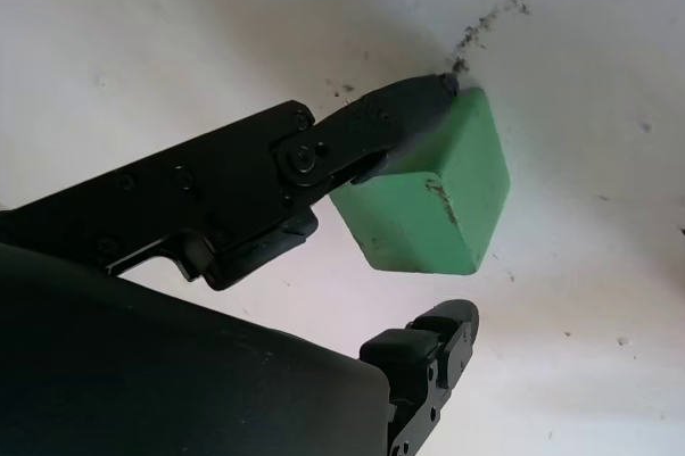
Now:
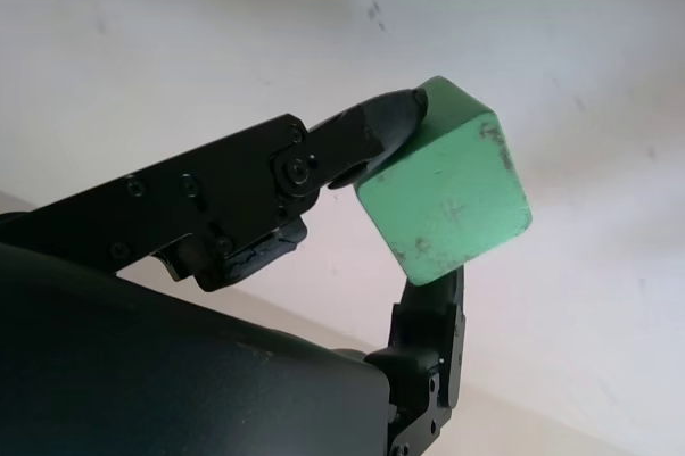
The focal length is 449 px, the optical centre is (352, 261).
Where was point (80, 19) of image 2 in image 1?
[78, 64]
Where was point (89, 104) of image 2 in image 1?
[68, 130]
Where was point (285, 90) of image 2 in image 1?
hidden
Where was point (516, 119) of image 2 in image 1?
hidden
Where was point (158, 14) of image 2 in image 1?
[153, 84]
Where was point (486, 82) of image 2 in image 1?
hidden
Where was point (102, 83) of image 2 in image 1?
[86, 119]
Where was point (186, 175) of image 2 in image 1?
on the gripper
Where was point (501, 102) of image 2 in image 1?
hidden
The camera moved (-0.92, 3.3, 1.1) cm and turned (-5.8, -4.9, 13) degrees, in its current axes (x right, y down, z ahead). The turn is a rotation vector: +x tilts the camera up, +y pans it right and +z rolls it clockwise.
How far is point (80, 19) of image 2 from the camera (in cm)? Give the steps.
Match in image 1: (78, 64)
Lens distortion: small
With the camera's turn undone = (78, 64) rotated by (5.8, 4.9, -13) degrees = (77, 83)
Parallax in y = 83 - 19 = 64 px
Pixels from centre = 83 - 261 = -178 px
Depth = (focal length * move down - pixels from centre * move ahead) / parallax = (449 * 3.3 - (-178) * 1.1) / 64 = (1481.7 - (-195.8)) / 64 = 1677.5 / 64 = 26.2 cm
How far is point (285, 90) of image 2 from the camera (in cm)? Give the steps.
Match in image 1: hidden, so can't triangulate
Depth: about 25.2 cm
